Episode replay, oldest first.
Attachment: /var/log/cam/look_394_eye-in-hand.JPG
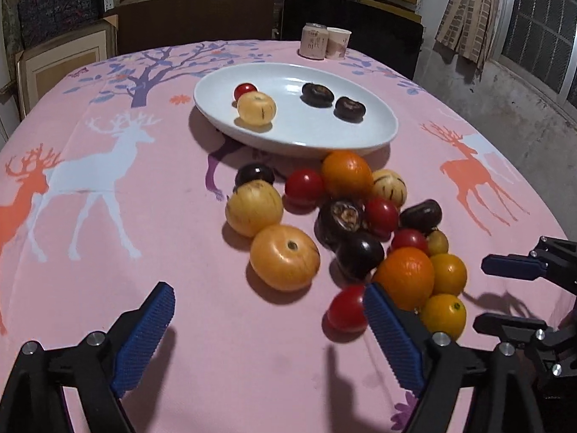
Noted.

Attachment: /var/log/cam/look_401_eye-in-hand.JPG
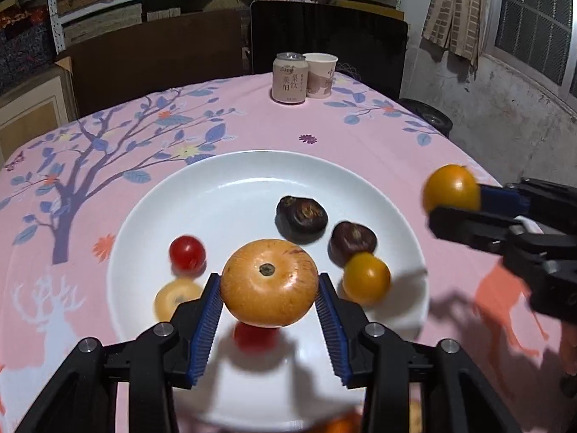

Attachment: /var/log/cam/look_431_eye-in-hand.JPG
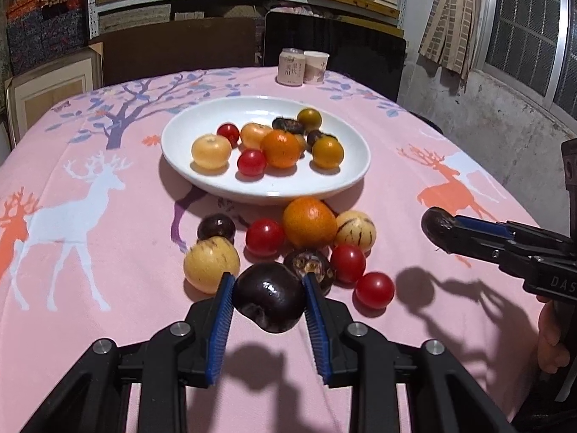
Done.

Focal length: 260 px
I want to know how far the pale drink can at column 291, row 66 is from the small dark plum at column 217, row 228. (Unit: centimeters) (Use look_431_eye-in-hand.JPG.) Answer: As the crow flies, the pale drink can at column 291, row 66 to the small dark plum at column 217, row 228 is 50.8 cm.
